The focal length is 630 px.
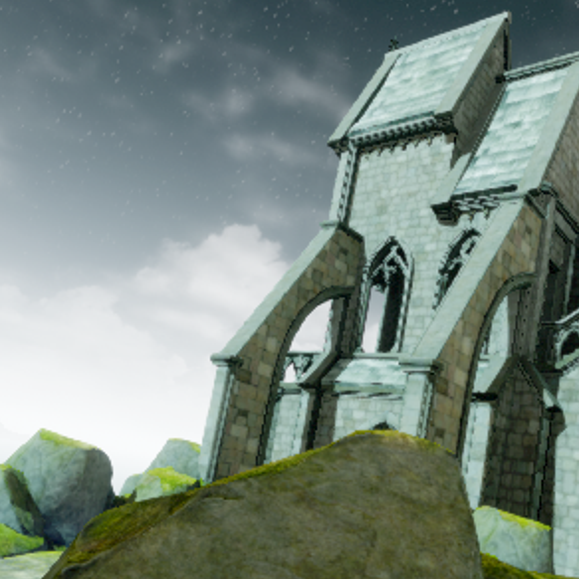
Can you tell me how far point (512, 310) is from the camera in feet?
61.0

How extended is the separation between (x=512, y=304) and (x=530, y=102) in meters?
8.54

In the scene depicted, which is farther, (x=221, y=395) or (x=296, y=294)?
(x=296, y=294)

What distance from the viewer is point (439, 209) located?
71.3 ft

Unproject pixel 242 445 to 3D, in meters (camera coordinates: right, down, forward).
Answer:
(-1.40, 4.87, 19.33)

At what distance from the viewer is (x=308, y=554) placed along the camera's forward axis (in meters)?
5.87

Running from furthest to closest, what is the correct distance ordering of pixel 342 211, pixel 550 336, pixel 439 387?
pixel 342 211
pixel 550 336
pixel 439 387

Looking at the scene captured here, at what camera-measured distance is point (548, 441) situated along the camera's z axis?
682 inches

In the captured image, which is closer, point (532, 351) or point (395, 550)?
point (395, 550)

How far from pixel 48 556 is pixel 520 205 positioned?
15.2m

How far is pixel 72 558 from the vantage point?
5.81m

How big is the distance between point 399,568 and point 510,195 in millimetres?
14958

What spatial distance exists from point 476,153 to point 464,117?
1472 millimetres

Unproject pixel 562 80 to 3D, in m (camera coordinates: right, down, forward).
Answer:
(9.63, -7.14, 23.01)

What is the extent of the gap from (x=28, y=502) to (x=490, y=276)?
42.4 feet

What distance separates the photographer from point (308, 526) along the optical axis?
6.09 meters

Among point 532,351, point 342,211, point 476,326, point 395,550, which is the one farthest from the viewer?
point 342,211

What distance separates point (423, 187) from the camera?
23099 mm

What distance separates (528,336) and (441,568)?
1363 cm

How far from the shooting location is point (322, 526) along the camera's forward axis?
6114 millimetres

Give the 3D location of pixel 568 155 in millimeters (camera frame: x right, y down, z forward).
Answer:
(9435, -4379, 21639)

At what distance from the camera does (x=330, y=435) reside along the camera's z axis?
2117 centimetres

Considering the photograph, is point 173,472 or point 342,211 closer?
point 173,472
